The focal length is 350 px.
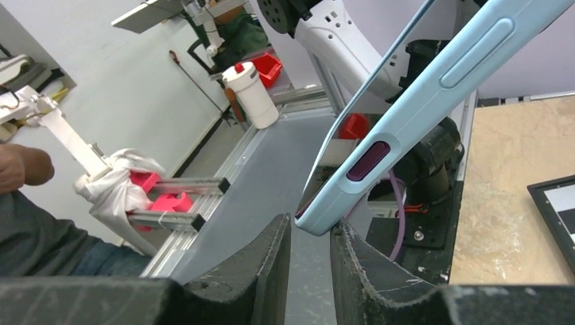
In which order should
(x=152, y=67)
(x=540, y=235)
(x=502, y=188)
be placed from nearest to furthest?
(x=540, y=235) → (x=502, y=188) → (x=152, y=67)

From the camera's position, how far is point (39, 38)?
2.140 m

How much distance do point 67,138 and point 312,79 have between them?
67.7 cm

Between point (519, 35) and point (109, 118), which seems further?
point (109, 118)

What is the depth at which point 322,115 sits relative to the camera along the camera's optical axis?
2.839 ft

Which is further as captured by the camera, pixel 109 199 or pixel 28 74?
pixel 28 74

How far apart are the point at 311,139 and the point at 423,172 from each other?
38.5 cm

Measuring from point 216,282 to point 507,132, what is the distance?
61.4 centimetres

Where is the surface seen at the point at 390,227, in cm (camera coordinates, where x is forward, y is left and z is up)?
(51.0, -15.7, -9.9)

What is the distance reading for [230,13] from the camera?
106.7 centimetres

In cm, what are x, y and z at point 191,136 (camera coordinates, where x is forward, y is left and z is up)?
(300.5, 81.2, 21.7)

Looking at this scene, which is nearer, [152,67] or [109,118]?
[109,118]

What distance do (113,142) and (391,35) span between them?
224.0 centimetres

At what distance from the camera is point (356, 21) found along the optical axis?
0.702 meters

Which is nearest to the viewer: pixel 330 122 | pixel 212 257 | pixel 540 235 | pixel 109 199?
pixel 540 235

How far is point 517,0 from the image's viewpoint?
64 millimetres

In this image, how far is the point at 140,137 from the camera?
2604mm

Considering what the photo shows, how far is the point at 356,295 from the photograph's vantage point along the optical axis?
0.203 feet

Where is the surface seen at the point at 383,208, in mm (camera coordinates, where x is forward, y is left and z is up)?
(544, -155, -74)

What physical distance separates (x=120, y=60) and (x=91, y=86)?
31.0cm

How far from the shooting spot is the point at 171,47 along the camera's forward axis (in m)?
2.917

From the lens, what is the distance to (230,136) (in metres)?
3.002

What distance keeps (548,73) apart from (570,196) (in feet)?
1.004
